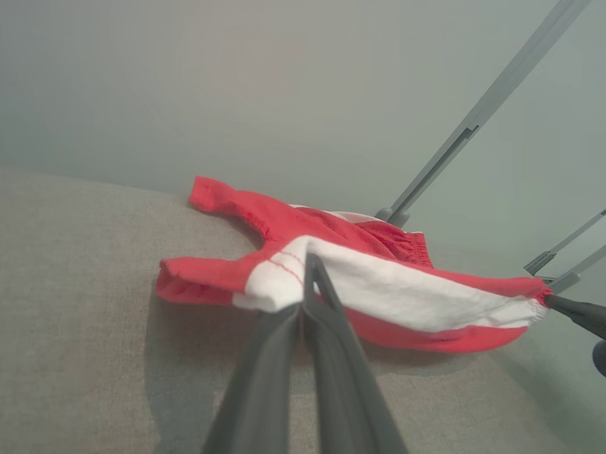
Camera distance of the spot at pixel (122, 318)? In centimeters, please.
19.0 cm
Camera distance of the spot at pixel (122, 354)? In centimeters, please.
17.4 cm
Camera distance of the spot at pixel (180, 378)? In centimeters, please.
17.7 cm
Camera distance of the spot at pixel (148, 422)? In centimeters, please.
15.4 cm
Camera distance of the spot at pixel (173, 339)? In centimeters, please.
19.4 cm
